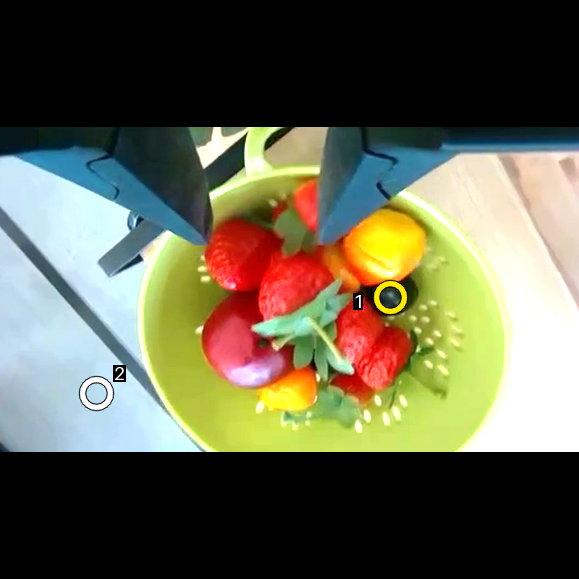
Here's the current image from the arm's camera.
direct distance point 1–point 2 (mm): 1983
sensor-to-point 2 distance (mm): 1802
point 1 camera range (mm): 168
